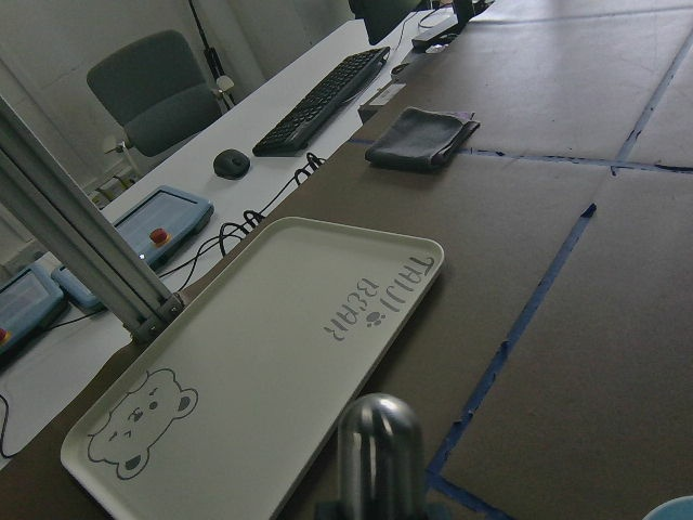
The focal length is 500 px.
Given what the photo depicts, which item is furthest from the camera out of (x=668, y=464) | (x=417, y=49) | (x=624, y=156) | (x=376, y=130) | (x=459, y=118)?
(x=417, y=49)

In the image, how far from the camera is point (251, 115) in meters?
1.338

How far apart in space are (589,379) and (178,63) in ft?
7.145

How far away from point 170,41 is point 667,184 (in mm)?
2087

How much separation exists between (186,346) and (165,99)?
1878mm

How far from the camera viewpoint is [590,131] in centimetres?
59.0

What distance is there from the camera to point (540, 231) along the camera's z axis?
1.645 ft

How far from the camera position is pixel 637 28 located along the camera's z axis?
73.6 centimetres

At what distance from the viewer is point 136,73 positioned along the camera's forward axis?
2074 millimetres

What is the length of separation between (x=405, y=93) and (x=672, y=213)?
50.3cm

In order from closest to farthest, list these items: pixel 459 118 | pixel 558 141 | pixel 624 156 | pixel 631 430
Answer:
pixel 631 430, pixel 624 156, pixel 558 141, pixel 459 118

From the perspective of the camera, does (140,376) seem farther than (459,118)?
No

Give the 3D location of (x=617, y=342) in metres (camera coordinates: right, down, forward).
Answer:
(0.208, 0.061, 0.386)

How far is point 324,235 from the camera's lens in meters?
0.624

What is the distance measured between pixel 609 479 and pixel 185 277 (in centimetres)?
71.6

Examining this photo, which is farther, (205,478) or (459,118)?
(459,118)

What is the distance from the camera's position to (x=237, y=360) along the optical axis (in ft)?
1.679

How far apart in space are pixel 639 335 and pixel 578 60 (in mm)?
502

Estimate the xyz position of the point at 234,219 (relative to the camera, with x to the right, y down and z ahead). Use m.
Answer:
(-0.215, -0.083, 0.960)

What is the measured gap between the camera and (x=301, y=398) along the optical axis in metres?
0.450

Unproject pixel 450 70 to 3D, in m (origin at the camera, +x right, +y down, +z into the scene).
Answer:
(0.176, -0.326, 0.854)

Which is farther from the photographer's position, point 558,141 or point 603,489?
point 558,141

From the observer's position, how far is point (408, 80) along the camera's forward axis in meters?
0.939
